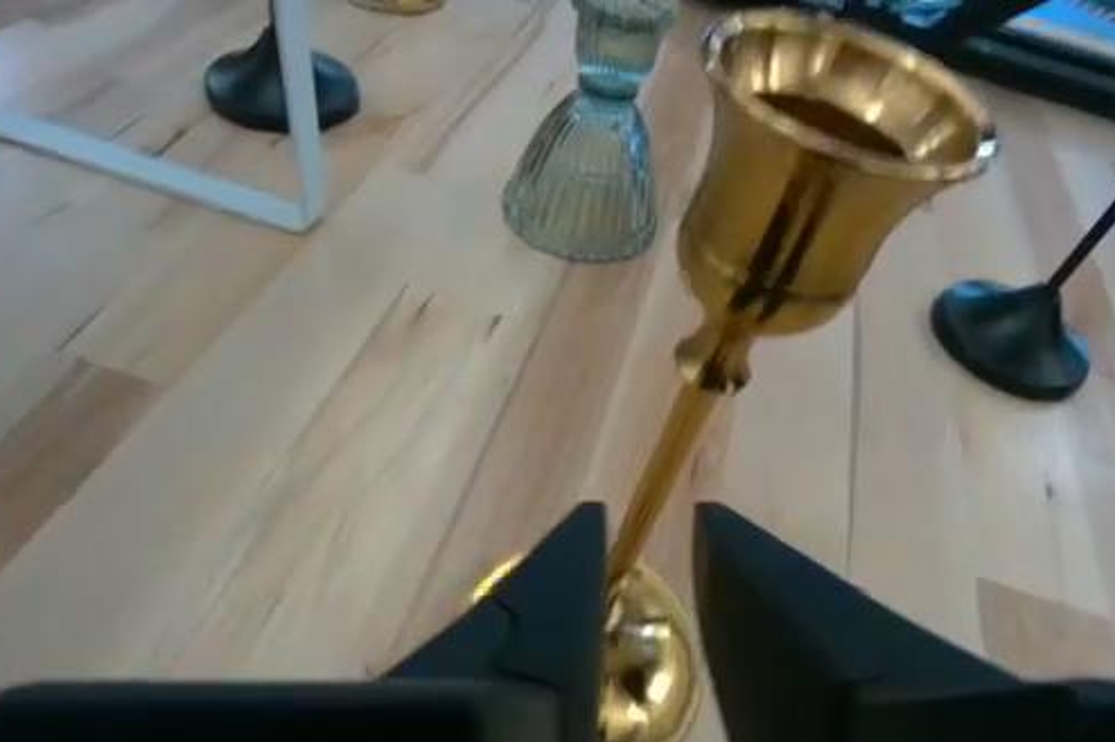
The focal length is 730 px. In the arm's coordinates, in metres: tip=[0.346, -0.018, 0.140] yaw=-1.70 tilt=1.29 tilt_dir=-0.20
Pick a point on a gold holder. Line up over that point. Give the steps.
Gold holder: at (849, 125)
Spot straight below the gripper: (654, 540)
Error right in the picture ≈ 0.009 m
Error up in the picture ≈ 0.015 m
Picture right, in the arm's axes = (cos(yaw), sin(yaw)) = (cos(-1.70), sin(-1.70)) = (-0.129, -0.992)
Picture up, in the arm's axes = (-sin(yaw), cos(yaw)) = (0.992, -0.129)
Move = error right × picture right + error up × picture up = 0.009 × (-0.129, -0.992) + 0.015 × (0.992, -0.129) = (0.014, -0.011) m
New position = tip + move = (0.346, -0.018) + (0.014, -0.011) = (0.360, -0.029) m
Distance to move = √(0.014² + (-0.011)²) = 0.018 m
Lined up already (within 0.02 m)? 0.018 < 0.02, so yes
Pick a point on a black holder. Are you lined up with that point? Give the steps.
Black holder: at (244, 75)
Spot straight below the gripper: (654, 540)
Error right in the picture ≈ -0.168 m
Error up in the picture ≈ 0.294 m
Picture right, in the arm's axes = (cos(yaw), sin(yaw)) = (cos(-1.70), sin(-1.70)) = (-0.129, -0.992)
Picture up, in the arm's axes = (-sin(yaw), cos(yaw)) = (0.992, -0.129)
Move = error right × picture right + error up × picture up = -0.168 × (-0.129, -0.992) + 0.294 × (0.992, -0.129) = (0.313, 0.129) m
New position = tip + move = (0.346, -0.018) + (0.313, 0.129) = (0.659, 0.111) m
Distance to move = √(0.313² + 0.129²) = 0.339 m
Lined up (within 0.02 m)? 0.339 ≥ 0.02, so no
